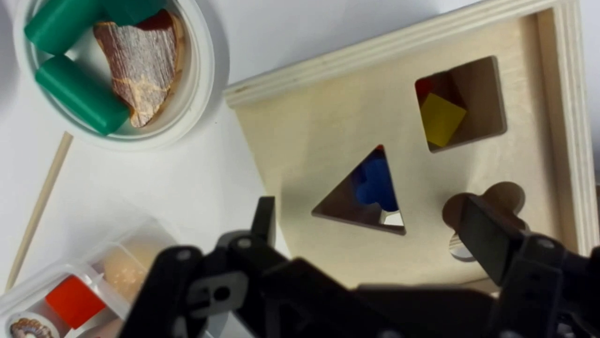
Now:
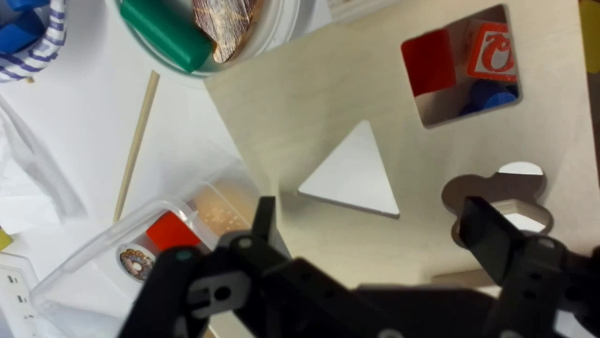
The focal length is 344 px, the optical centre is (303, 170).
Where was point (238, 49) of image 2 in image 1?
[155, 116]
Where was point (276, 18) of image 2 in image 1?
[192, 91]
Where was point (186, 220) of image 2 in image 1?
[91, 284]
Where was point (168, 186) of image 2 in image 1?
[75, 247]
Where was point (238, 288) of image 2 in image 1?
on the gripper
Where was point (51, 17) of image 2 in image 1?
out of view
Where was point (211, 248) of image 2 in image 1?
[116, 310]
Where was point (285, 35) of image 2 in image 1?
[200, 106]
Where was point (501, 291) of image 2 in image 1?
on the gripper
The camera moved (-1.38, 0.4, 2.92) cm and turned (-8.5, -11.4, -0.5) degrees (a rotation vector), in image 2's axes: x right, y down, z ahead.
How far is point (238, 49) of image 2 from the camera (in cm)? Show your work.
In image 1: (155, 116)
Lens distortion: small
With the camera's turn undone = (155, 116) rotated by (8.5, 11.4, 0.5) degrees = (228, 66)
Disparity in y = 66 - 49 = 17 px
Pixels from centre = 66 - 170 = -104 px
Depth = (focal length · move down - pixels from centre · move ahead) / disparity = (344 · 0.4 - (-104) · 2.92) / 17 = (137.6 - (-303.68)) / 17 = 441.28 / 17 = 26.0 cm
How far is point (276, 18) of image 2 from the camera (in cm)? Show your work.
In image 1: (192, 91)
Lens distortion: small
With the camera's turn undone = (192, 91) rotated by (8.5, 11.4, 0.5) degrees = (262, 39)
Disparity in y = 39 - 18 = 21 px
Pixels from centre = 39 - 170 = -131 px
Depth = (focal length · move down - pixels from centre · move ahead) / disparity = (344 · 0.4 - (-131) · 2.92) / 21 = (137.6 - (-382.52)) / 21 = 520.12 / 21 = 24.8 cm
